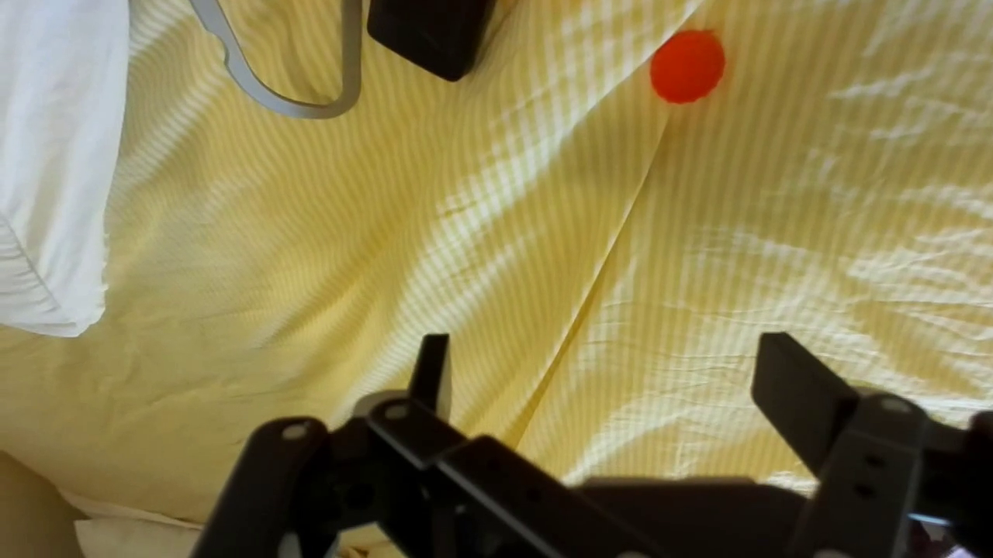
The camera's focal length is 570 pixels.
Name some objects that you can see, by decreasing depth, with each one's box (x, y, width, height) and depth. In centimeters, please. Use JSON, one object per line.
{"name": "gray curved metal handle", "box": [190, 0, 172, 119], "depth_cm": 29.0}
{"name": "black plastic object", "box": [367, 0, 127, 81], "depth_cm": 26.5}
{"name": "white pillow", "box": [0, 0, 128, 336], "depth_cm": 25.6}

